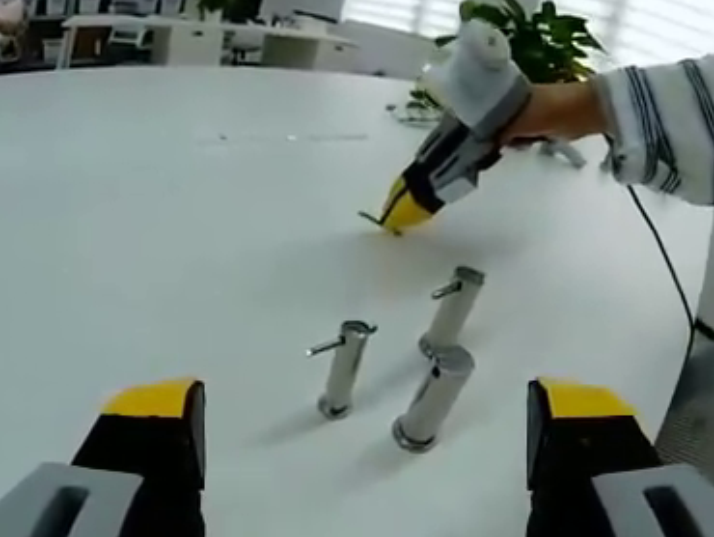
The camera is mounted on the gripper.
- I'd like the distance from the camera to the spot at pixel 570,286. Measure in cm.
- 38.8 cm
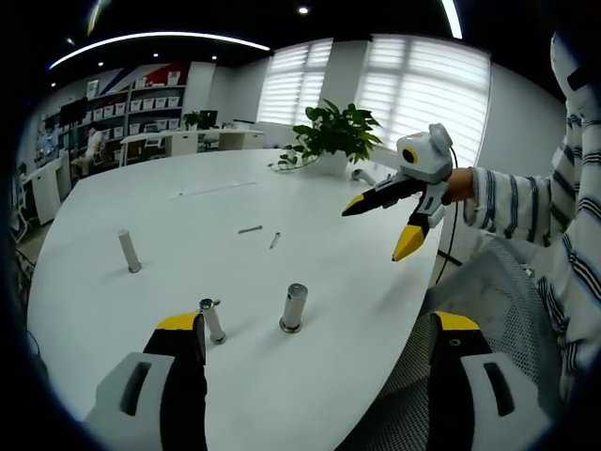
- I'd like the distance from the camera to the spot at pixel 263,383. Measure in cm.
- 14.6 cm
